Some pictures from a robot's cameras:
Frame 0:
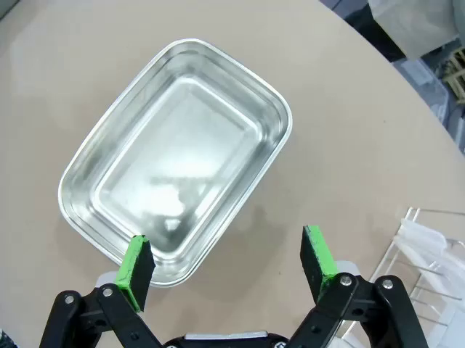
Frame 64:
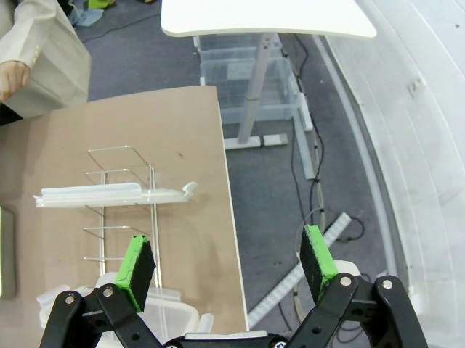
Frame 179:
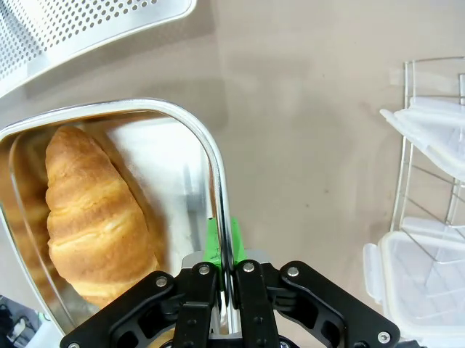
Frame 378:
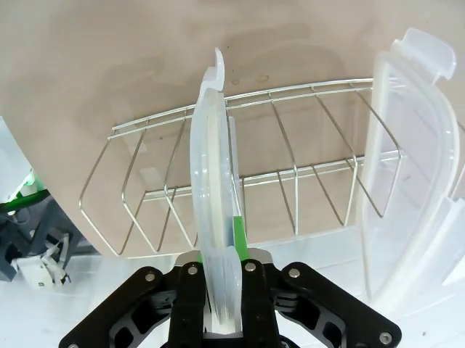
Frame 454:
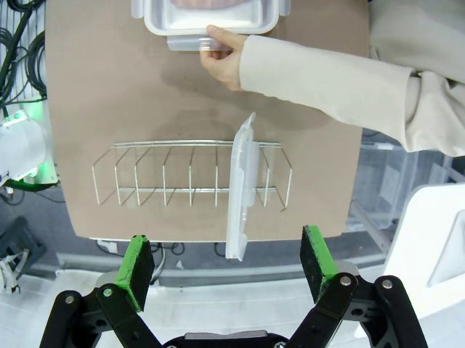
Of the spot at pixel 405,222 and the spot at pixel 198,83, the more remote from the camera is the spot at pixel 405,222.
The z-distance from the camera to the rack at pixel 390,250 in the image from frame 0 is 0.281 m.
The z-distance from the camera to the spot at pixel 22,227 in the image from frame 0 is 0.213 m.
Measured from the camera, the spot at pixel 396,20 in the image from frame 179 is 0.210 m away.
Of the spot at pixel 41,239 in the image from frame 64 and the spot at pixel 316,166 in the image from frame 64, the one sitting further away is the spot at pixel 316,166 in the image from frame 64.
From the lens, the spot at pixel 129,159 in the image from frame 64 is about 0.426 m away.
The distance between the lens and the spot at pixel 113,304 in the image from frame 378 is 0.086 m.
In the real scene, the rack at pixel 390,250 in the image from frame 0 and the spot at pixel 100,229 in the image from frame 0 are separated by 0.330 m, point to point.
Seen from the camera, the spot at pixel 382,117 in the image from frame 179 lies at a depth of 0.246 m.
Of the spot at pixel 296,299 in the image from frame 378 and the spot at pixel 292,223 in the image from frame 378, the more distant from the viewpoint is the spot at pixel 292,223 in the image from frame 378.
